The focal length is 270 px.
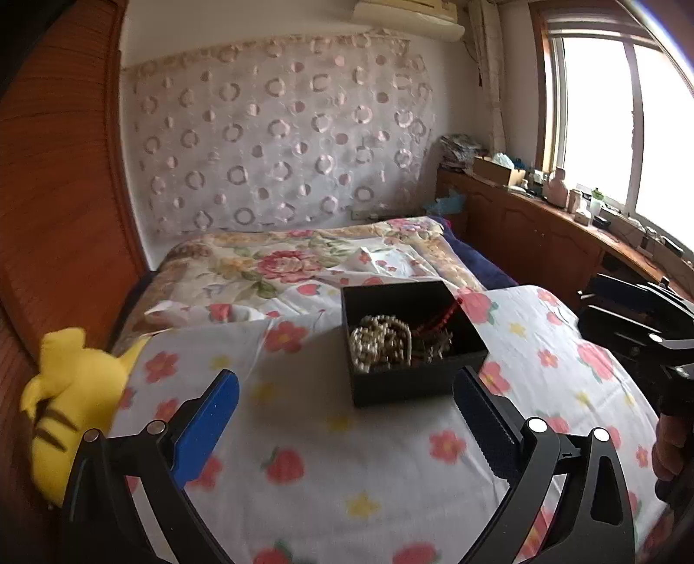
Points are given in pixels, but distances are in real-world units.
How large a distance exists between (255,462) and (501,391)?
10.13 inches

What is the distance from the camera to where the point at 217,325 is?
33.8cm

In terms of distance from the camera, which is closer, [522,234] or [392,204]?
[522,234]

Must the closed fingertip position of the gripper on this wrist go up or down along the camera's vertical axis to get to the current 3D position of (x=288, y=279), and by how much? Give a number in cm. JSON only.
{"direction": "up", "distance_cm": 9.1}

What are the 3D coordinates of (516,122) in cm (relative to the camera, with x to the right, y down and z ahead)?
(131.2, -133.6, 142.1)

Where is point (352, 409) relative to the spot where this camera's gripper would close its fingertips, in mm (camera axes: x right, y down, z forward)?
(6, 74, 108)

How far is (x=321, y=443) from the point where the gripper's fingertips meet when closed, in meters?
0.126

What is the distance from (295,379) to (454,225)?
71.59 inches

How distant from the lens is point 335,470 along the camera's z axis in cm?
18.8

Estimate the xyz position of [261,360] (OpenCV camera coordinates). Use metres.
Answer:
(-0.098, 0.075, 0.290)

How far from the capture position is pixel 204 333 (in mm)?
324

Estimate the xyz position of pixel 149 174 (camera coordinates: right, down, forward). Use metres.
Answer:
(-1.471, -0.901, 1.438)

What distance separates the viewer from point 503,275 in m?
0.956

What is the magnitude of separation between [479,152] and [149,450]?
7.684 ft

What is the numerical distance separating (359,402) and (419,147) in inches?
84.16

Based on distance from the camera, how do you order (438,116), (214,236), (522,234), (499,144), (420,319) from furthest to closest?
(438,116) → (499,144) → (522,234) → (214,236) → (420,319)

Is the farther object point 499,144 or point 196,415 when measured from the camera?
point 499,144

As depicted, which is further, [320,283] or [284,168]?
[284,168]

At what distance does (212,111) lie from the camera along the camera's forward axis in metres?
1.355

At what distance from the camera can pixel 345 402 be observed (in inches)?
9.66

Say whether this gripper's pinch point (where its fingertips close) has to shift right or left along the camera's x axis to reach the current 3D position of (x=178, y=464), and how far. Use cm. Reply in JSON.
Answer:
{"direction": "left", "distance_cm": 4.8}

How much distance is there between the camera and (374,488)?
0.173 meters

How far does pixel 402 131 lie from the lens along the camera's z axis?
1.751 meters

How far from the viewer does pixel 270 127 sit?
154.7 cm

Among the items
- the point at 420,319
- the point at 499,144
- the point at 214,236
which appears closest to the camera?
the point at 420,319

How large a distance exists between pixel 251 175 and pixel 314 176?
46.7cm

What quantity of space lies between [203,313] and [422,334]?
1.883ft
